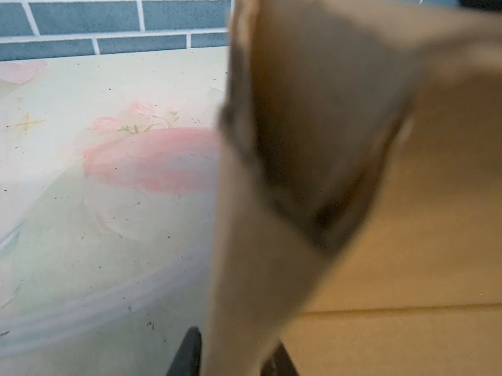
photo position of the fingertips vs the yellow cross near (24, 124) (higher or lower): Lower.
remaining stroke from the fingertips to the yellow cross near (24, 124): 19.6 centimeters.
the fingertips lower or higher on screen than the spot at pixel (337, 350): Higher.
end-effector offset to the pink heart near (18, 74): Left by 22.8 centimeters / up by 4.3 centimeters / forward by 26.7 centimeters.
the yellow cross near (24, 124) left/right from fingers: Left by 18.7 centimeters.
